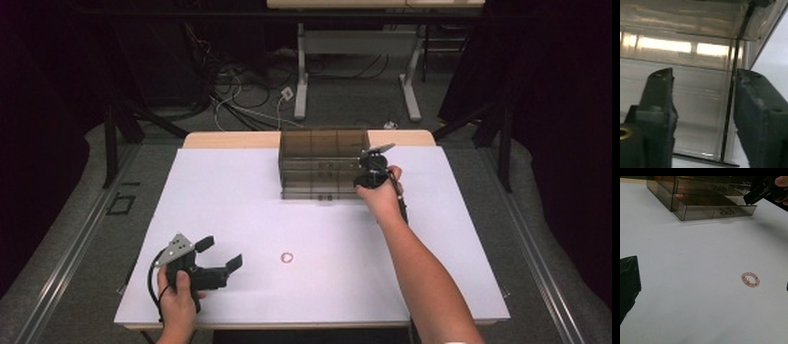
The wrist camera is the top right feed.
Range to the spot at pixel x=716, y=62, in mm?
142 mm
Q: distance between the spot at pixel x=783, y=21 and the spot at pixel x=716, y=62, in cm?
4.4 cm
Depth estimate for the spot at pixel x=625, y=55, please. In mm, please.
144 mm
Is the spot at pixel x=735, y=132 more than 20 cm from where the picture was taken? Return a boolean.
false
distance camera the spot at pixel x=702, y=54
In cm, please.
14.3 cm
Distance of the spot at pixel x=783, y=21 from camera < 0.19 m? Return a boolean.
true
